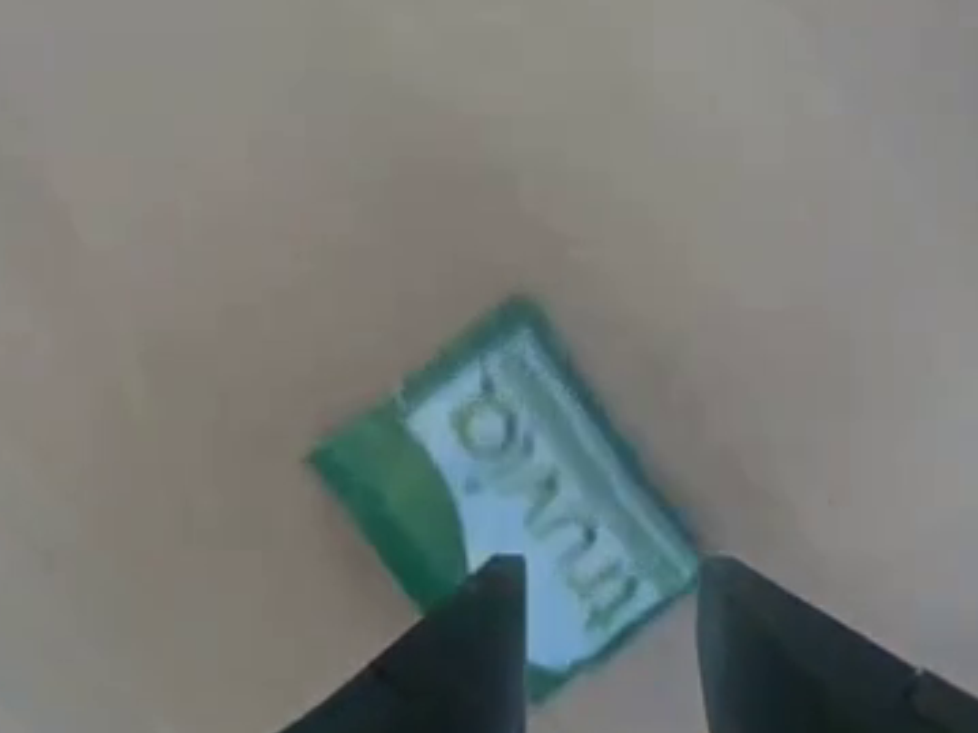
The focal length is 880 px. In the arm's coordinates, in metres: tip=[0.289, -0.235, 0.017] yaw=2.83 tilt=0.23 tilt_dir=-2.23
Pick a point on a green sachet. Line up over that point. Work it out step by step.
Green sachet: pixel (483, 470)
Spot straight below the gripper: (577, 568)
Offset right in the image ≈ -0.014 m
Offset up in the image ≈ 0.015 m
Image right, in the arm's axes = (cos(yaw), sin(yaw)) = (cos(2.83), sin(2.83)) = (-0.952, 0.307)
Image up, in the arm's axes = (-sin(yaw), cos(yaw)) = (-0.307, -0.952)
Move = offset right · image right + offset up · image up = -0.014 · (-0.952, 0.307) + 0.015 · (-0.307, -0.952) = (0.009, -0.019) m
Target = tip + move = (0.289, -0.235) + (0.009, -0.019) = (0.298, -0.254) m
Length of the move = √(0.009² + (-0.019)²) = 0.021 m
Already lined up (within 0.02 m)? 0.021 ≥ 0.02, so no
